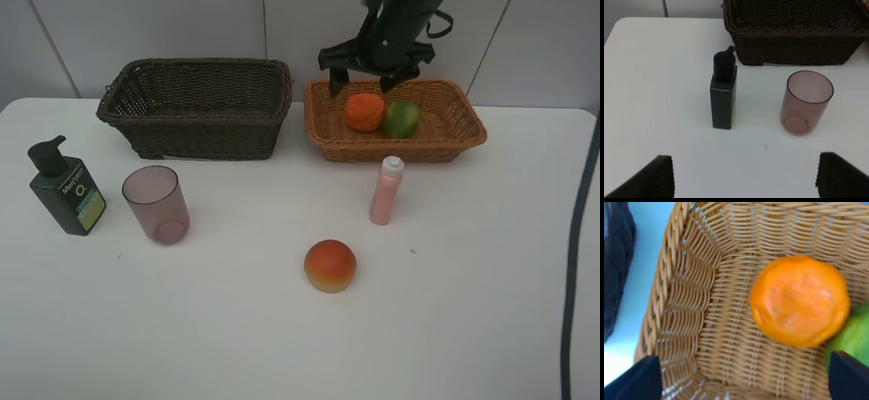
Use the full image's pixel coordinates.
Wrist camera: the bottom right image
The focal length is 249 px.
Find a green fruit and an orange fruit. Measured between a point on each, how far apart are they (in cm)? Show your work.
Green fruit: pixel (852, 334), depth ≈ 17.8 cm
Orange fruit: pixel (799, 301), depth ≈ 17.5 cm
Gap in the image plane ≈ 4.5 cm
Depth gap = 17.8 - 17.5 = 0.3 cm
Straight-line distance = sqrt(gap in the image plane^2 + depth gap^2) = sqrt(4.5^2 + 0.3^2) = 4.5 cm
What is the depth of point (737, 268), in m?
0.238
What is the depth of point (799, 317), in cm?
17.6
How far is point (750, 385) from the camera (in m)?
0.228
